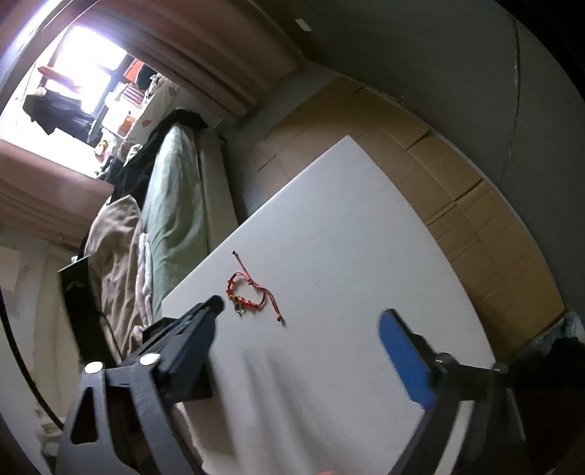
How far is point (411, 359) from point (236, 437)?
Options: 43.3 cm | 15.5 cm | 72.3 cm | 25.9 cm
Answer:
25.9 cm
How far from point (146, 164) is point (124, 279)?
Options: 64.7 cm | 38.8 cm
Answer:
64.7 cm
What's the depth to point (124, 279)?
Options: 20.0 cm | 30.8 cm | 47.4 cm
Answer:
47.4 cm
